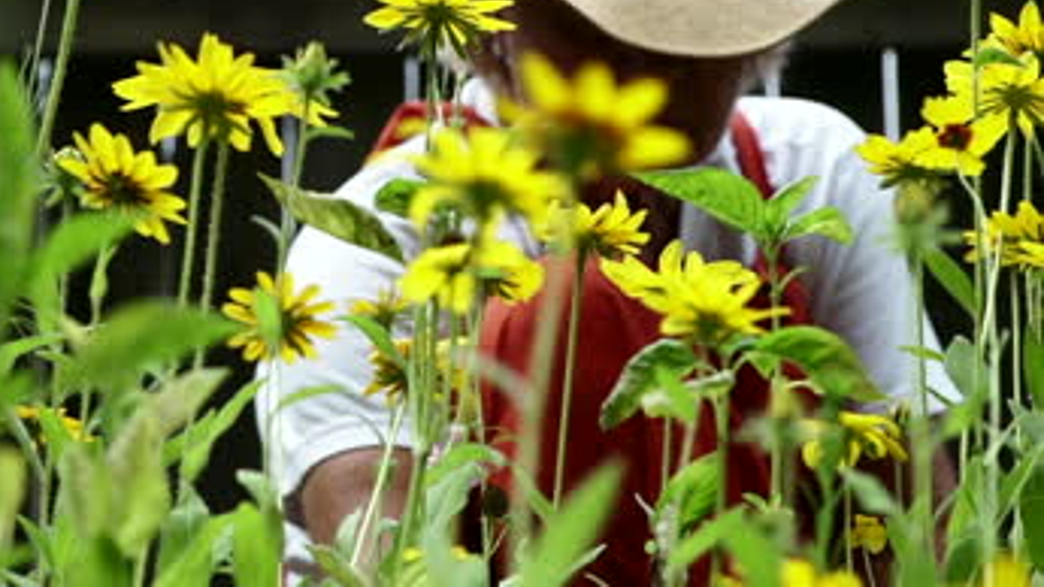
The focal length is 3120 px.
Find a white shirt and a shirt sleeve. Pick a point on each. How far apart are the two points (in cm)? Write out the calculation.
White shirt: pixel (827, 276), depth ≈ 228.7 cm
Shirt sleeve: pixel (863, 264), depth ≈ 227.5 cm
Offset across the image ≈ 2.6 cm
Depth offset = 228.7 - 227.5 = 1.2 cm
Total distance = √(offset across the image² + depth offset²) = √(2.6² + 1.2²) = 2.9 cm
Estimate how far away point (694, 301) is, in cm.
116.3
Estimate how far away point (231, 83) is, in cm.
129.5
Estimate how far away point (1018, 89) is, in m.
1.344
